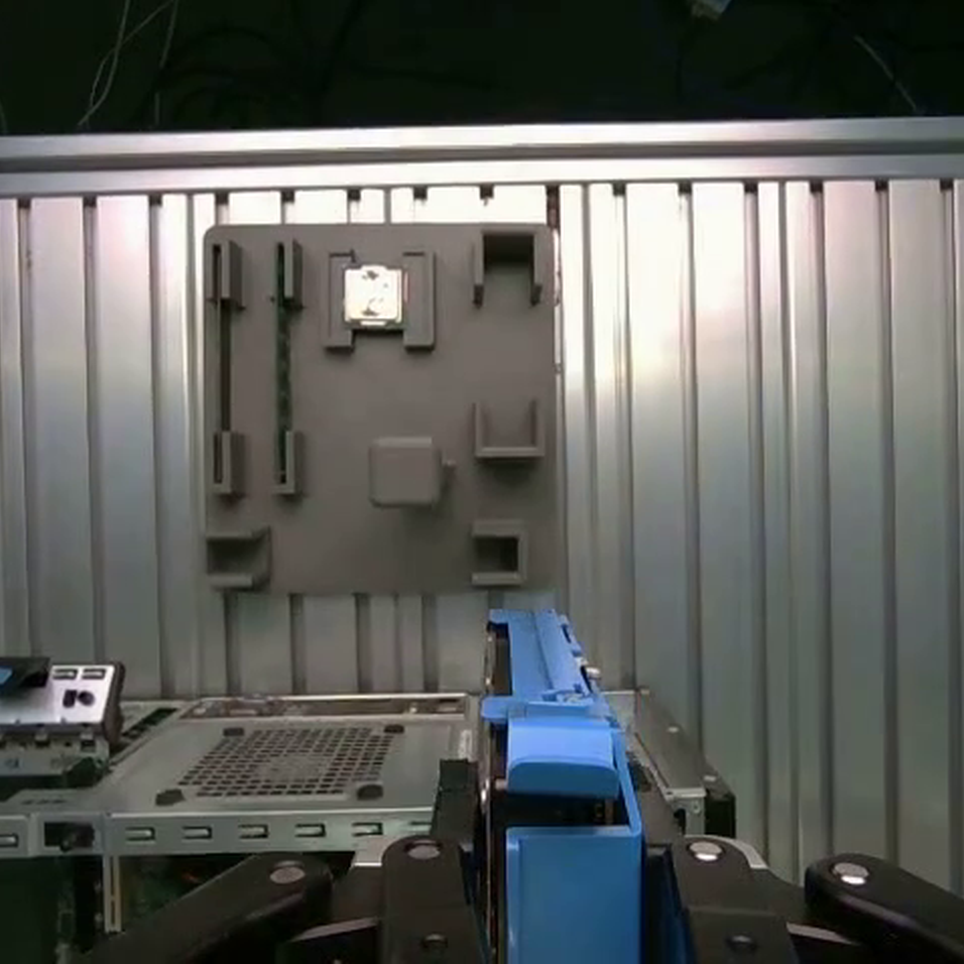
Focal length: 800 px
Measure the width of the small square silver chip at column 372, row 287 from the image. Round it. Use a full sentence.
A grasp on the small square silver chip at column 372, row 287 requires a jaw opening of about 0.03 m.
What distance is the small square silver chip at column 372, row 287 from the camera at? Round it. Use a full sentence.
The distance between the camera and the small square silver chip at column 372, row 287 comes out to 0.46 m.
